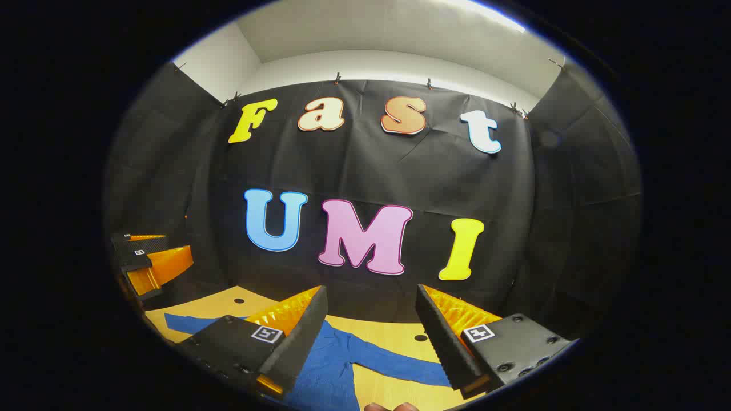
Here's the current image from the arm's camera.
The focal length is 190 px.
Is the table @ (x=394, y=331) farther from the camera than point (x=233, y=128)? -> No.
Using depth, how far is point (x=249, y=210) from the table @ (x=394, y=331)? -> 0.94 m.
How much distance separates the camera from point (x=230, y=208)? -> 0.79 m.
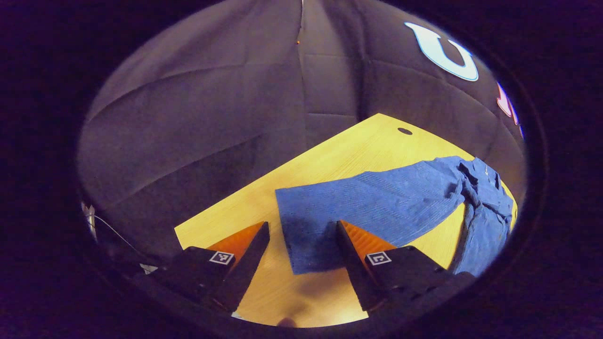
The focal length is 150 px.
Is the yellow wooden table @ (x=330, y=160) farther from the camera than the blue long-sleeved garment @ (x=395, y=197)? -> Yes.
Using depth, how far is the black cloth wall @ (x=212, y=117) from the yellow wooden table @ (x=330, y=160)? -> 0.49 m.
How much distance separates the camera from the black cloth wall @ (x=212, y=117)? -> 0.47 m.
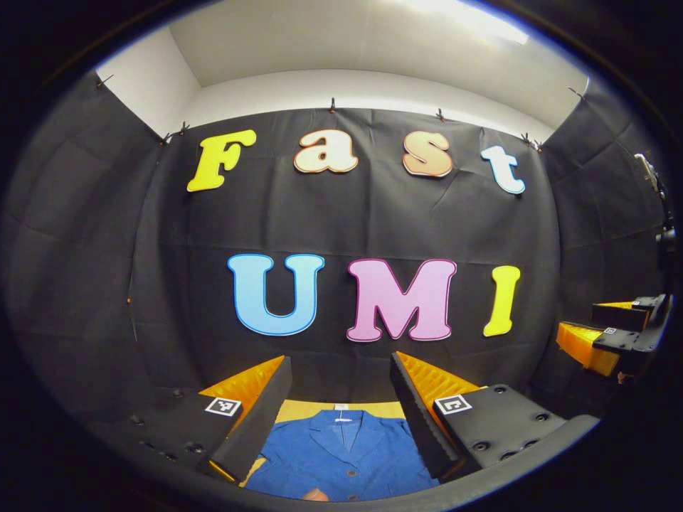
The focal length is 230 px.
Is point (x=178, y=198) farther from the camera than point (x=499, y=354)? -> Yes.
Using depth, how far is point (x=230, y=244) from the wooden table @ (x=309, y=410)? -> 0.77 m.
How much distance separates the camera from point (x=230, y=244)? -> 0.78 m.
